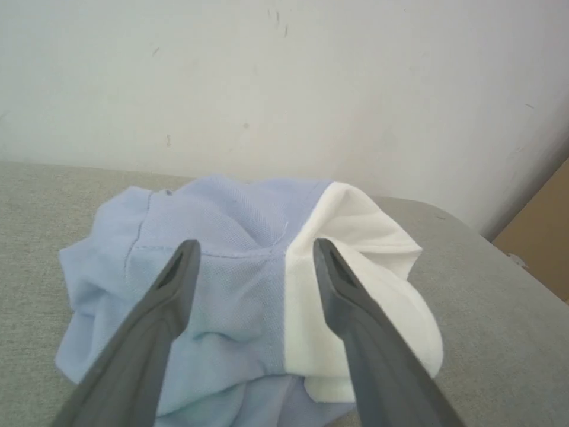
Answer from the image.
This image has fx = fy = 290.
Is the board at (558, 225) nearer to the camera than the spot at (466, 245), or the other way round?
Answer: spot at (466, 245)
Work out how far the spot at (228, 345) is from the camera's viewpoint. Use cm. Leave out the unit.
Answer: 12.8
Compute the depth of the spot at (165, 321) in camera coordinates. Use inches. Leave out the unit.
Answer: 2.9
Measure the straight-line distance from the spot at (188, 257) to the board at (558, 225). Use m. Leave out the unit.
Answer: 1.063
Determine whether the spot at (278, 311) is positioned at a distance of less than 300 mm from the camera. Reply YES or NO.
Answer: YES
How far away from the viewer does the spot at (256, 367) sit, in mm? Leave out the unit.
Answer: 130
